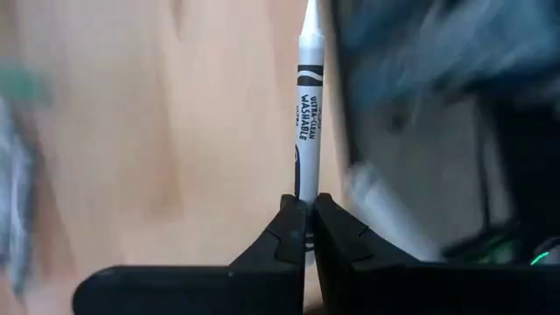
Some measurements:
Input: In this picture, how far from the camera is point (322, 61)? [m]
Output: I'd estimate 0.094 m.
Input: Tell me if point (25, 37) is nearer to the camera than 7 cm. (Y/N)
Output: N
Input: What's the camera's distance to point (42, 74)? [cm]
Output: Roughly 17.0 cm from the viewpoint.
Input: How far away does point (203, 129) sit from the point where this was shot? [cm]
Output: 20.8 cm.
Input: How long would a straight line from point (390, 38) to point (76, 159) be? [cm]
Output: I'd say 28.2 cm.
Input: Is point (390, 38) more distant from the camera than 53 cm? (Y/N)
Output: N
